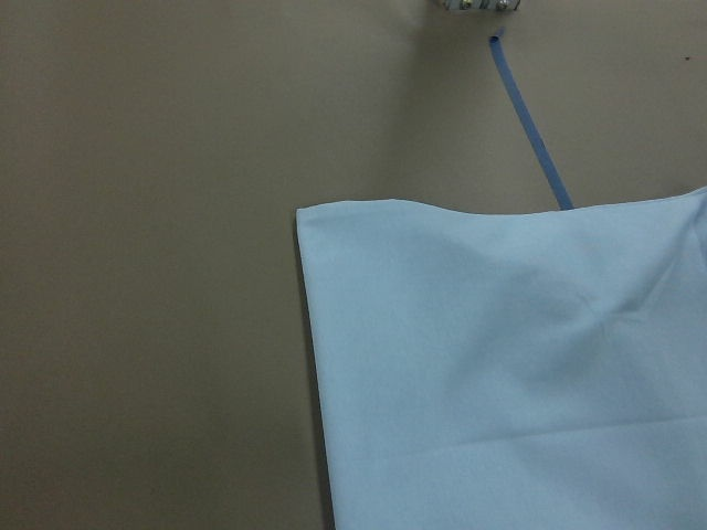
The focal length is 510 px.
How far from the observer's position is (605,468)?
0.26 meters

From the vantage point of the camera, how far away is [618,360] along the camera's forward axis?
0.29m

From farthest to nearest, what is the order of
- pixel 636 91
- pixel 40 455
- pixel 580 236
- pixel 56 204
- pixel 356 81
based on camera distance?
pixel 636 91, pixel 356 81, pixel 580 236, pixel 56 204, pixel 40 455

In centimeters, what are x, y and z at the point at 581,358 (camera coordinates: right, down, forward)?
(12.7, 5.0, 28.6)

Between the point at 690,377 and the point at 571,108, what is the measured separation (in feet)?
0.67

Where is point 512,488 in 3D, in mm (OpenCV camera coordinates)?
(76, 106, 247)

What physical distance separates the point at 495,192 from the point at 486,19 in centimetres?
17.2

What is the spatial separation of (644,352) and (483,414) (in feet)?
0.36

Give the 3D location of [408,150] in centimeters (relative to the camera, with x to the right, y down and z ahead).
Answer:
(3.5, -7.7, 33.7)

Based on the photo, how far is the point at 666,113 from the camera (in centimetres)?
40.2

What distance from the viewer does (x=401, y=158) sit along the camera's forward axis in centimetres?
33.3

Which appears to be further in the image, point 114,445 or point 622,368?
point 622,368

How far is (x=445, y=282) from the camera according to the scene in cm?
29.2

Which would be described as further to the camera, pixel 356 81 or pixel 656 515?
pixel 356 81

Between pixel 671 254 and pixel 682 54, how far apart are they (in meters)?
0.22

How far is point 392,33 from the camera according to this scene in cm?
38.7

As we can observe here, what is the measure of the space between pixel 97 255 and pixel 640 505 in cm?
30.3

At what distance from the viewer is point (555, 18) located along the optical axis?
0.43 m

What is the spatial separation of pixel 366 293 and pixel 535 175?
0.504 ft

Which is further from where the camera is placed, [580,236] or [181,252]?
[580,236]

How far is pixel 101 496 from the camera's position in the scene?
218 mm

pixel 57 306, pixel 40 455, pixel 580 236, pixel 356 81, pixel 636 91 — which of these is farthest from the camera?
pixel 636 91

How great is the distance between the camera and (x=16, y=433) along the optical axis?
0.22 m
